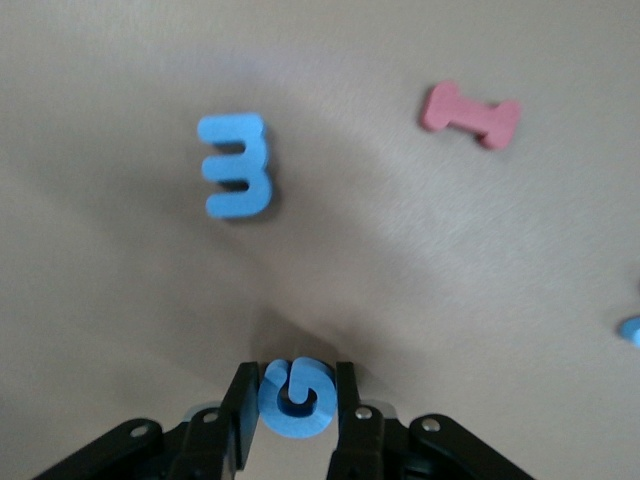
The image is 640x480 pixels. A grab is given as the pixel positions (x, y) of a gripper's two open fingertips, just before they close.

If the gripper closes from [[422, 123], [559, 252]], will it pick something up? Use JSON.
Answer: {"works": false, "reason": "slips"}

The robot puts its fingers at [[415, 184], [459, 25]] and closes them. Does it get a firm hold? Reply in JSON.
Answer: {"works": true}

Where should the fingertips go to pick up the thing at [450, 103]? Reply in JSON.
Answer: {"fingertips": [[394, 49], [535, 184]]}

